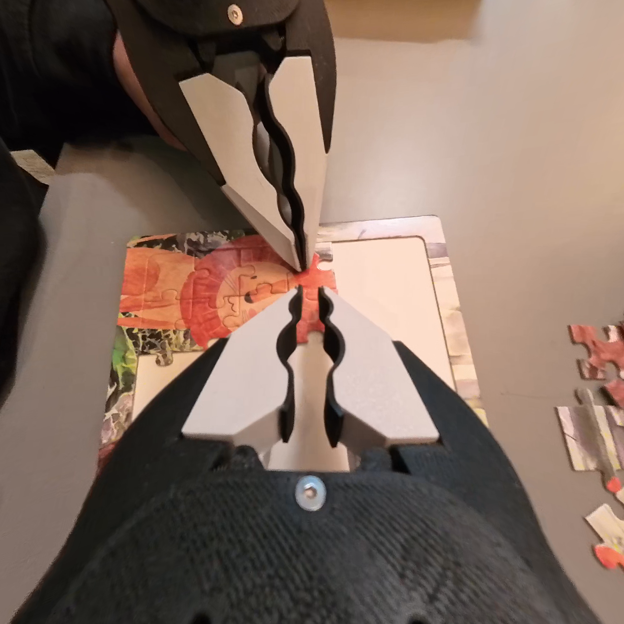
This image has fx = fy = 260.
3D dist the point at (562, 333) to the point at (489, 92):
0.197m.
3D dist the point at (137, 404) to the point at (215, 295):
0.078m.
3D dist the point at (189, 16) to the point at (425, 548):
0.176m.
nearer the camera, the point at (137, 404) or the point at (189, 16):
The point at (189, 16).
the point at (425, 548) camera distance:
0.043m.
